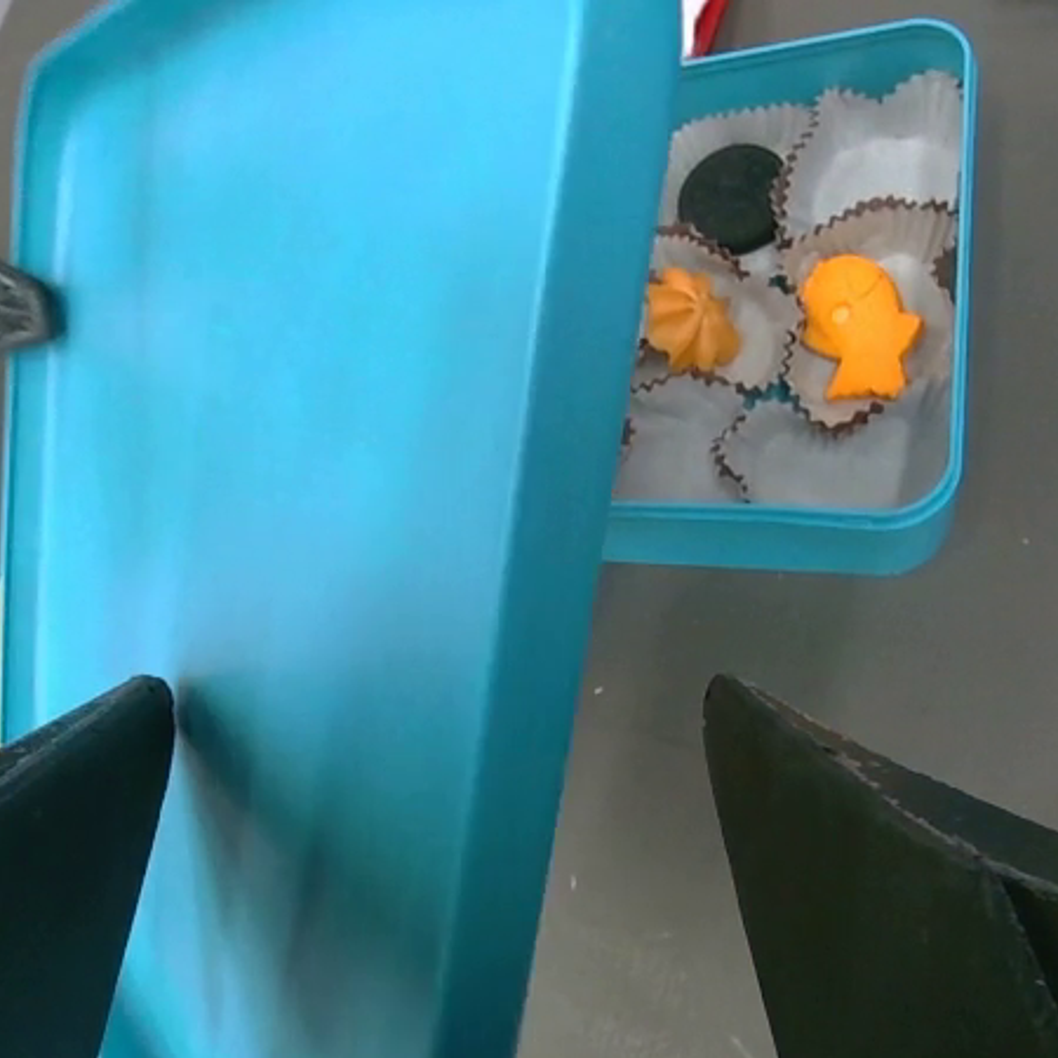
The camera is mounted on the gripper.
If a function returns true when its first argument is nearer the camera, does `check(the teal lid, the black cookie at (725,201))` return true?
Yes
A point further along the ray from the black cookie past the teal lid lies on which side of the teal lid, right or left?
Left
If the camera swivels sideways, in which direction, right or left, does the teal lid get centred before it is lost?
Left
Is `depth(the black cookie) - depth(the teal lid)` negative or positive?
Positive
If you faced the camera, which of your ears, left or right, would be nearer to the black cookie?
Left
